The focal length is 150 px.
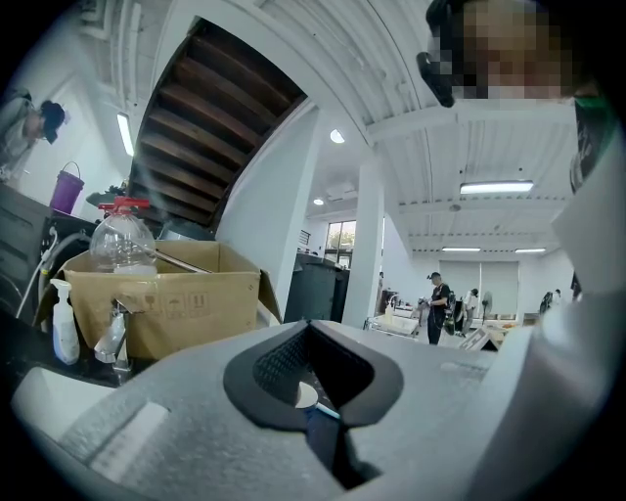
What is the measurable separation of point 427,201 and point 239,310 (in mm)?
3440

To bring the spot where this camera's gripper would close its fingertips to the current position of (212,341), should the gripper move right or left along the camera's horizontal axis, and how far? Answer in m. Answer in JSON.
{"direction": "left", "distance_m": 0.293}

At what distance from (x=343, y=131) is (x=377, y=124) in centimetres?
42.8

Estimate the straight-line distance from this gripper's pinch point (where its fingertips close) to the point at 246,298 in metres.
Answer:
0.36

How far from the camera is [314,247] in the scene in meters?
7.02

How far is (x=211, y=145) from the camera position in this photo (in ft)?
3.93

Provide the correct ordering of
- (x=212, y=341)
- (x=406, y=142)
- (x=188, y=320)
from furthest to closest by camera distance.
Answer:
(x=406, y=142)
(x=212, y=341)
(x=188, y=320)

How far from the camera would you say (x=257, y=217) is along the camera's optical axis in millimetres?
1181

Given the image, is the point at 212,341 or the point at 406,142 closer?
the point at 212,341

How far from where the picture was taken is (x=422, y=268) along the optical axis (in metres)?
4.92

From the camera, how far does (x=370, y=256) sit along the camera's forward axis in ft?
4.45

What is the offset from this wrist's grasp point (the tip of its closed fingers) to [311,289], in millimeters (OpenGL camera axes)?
(1, -251, -966)

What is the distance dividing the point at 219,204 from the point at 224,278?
6.330 ft

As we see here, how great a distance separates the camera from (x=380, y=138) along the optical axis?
1.34m

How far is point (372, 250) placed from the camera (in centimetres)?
136.1

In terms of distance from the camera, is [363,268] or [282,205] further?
[363,268]

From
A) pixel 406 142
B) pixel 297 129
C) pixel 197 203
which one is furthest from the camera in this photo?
pixel 197 203

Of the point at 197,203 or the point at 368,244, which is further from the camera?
the point at 197,203

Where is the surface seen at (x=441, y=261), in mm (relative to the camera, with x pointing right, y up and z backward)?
(4923, -503, -4469)

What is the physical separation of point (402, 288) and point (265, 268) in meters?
6.06

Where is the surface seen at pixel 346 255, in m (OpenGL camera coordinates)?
(1.481, -0.305, -5.900)

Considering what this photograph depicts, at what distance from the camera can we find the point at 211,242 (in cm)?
78.4

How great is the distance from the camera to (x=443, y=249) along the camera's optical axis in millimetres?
4071

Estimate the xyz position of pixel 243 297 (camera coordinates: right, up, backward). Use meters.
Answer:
(-0.195, -0.144, -0.396)

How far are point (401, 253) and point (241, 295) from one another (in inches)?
256.64

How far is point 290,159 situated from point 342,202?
220.44 inches

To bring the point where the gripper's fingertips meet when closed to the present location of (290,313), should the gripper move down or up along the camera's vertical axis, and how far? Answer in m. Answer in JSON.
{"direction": "down", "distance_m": 0.409}
